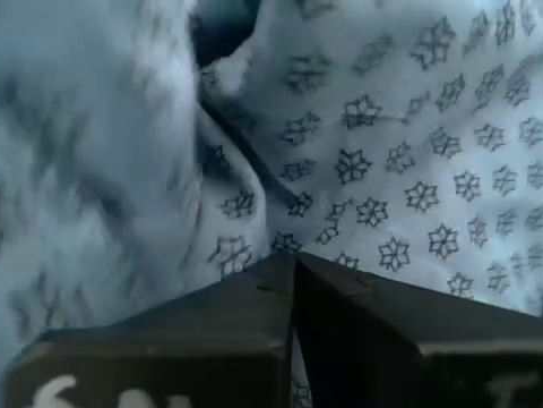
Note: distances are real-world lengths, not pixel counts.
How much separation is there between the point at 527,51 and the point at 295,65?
0.09 m

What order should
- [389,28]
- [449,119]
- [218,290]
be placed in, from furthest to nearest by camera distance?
[449,119]
[389,28]
[218,290]

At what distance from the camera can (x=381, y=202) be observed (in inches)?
4.54

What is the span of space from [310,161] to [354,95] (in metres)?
0.02

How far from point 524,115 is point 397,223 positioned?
0.217 feet

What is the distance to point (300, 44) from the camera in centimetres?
9.4

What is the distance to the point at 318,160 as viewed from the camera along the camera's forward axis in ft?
0.36

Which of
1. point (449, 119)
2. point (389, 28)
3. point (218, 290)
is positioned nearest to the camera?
point (218, 290)

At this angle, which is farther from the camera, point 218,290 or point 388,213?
point 388,213

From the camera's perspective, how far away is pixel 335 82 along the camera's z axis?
0.10 metres

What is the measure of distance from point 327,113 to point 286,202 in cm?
2.9

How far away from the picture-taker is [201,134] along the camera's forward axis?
0.326ft

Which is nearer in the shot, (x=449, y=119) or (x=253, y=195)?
(x=253, y=195)

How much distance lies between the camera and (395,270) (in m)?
0.11

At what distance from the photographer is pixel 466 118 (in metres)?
0.12

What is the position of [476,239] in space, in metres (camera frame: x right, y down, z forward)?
(0.070, 0.012, 0.126)

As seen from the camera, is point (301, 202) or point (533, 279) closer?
point (301, 202)

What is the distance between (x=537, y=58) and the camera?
132 mm

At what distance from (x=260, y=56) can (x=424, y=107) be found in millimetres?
55

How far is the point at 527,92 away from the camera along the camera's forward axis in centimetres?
13.4

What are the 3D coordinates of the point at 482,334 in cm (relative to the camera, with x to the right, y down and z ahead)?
(2.4, 1.5, 4.2)

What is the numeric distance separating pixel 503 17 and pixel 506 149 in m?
0.04

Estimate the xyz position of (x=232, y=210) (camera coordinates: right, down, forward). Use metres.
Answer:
(-0.010, 0.002, 0.098)
